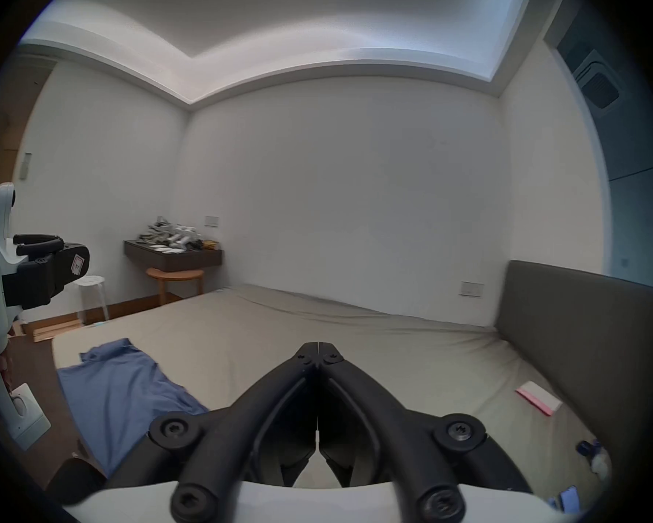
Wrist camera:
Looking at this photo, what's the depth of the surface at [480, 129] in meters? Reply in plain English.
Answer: Depth: 1.07 m.
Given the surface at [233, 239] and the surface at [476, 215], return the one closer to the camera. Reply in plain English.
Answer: The surface at [476, 215], it seems.
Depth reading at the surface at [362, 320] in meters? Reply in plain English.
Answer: That's 1.20 m.
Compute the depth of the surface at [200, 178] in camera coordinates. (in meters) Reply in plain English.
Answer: About 1.75 m.
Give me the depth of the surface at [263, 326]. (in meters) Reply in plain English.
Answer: Roughly 0.97 m.
